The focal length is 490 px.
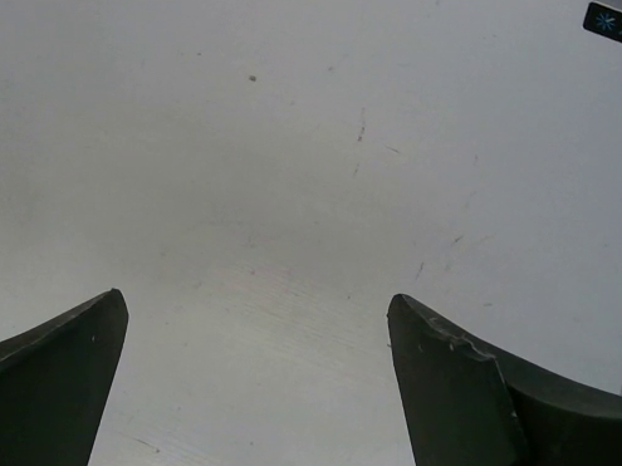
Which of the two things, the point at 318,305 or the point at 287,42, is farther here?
the point at 287,42

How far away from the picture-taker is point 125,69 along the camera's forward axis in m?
0.45

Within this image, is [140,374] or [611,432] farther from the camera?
[140,374]

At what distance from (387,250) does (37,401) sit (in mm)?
357

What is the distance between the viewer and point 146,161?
42.5 centimetres

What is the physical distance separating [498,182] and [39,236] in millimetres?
403

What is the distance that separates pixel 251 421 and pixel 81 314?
0.30m

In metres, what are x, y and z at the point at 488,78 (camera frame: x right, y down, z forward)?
(0.167, -0.146, 0.480)

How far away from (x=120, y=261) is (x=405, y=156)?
0.27 metres

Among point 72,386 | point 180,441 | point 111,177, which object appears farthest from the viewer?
point 111,177

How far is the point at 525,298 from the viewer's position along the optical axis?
42.9 cm

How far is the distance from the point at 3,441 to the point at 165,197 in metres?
0.35

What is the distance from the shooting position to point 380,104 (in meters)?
0.46

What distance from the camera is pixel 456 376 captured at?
97 millimetres

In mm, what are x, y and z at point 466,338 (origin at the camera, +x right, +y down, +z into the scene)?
(34, 23, 108)

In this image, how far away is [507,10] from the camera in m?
0.50

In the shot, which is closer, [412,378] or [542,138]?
[412,378]

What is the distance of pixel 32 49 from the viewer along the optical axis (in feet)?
1.45

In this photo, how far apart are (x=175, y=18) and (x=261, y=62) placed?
94 millimetres

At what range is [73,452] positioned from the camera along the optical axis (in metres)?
0.11

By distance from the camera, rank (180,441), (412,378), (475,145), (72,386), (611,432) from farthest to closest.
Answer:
(475,145)
(180,441)
(412,378)
(72,386)
(611,432)

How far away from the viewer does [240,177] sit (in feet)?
1.41

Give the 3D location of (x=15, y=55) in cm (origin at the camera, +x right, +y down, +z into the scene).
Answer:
(-27.2, -16.4, 43.8)
